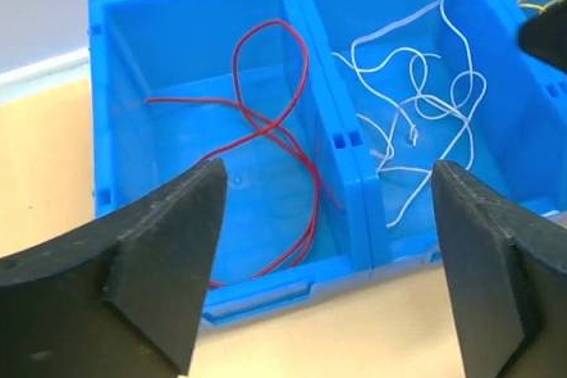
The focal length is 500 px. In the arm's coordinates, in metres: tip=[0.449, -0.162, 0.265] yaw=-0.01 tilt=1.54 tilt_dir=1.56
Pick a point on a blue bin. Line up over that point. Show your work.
Blue bin: at (163, 40)
Spot straight below the gripper: (332, 354)
Error right in the picture: about -0.143 m
Error up in the picture: about 0.224 m
Picture right, in the arm's axes = (cos(yaw), sin(yaw)) = (cos(-0.01), sin(-0.01)) = (1.000, -0.010)
Picture up, in the arm's axes = (-sin(yaw), cos(yaw)) = (0.010, 1.000)
Move = error right * picture right + error up * picture up = -0.143 * (1.000, -0.010) + 0.224 * (0.010, 1.000) = (-0.141, 0.225) m
Target = tip + move = (0.449, -0.162) + (-0.141, 0.225) = (0.308, 0.063) m
Length of the move = sqrt((-0.141)^2 + 0.225^2) = 0.266 m
Lined up to begin with (within 0.02 m)? 0.266 >= 0.02, so no
